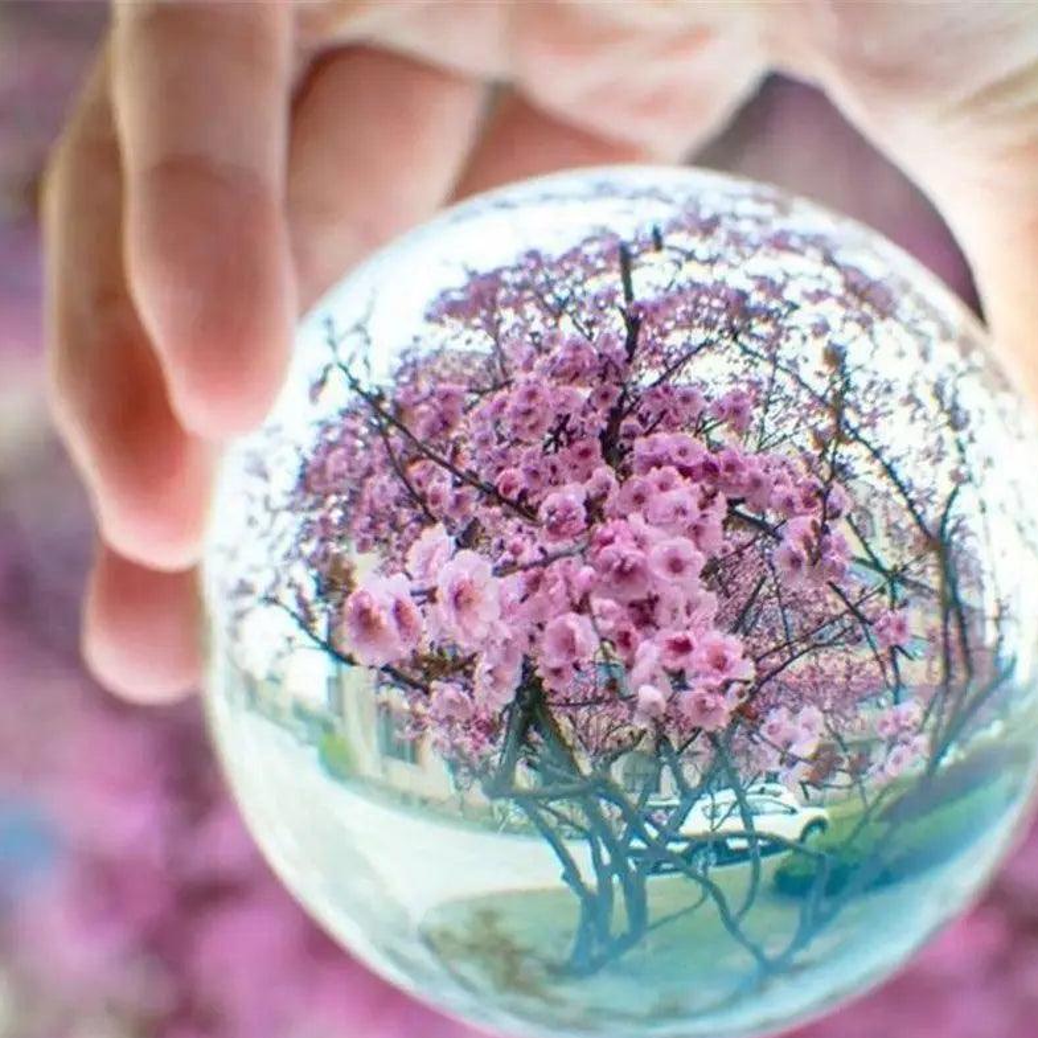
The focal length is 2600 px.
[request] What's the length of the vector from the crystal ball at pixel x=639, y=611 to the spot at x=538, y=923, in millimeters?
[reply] 33
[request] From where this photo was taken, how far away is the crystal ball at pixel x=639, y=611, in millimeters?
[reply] 223
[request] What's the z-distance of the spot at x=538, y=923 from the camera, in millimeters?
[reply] 238
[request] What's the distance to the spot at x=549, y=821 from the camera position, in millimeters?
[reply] 228
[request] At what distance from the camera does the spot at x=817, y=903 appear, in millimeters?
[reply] 240
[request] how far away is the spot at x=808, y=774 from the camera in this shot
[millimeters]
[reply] 228
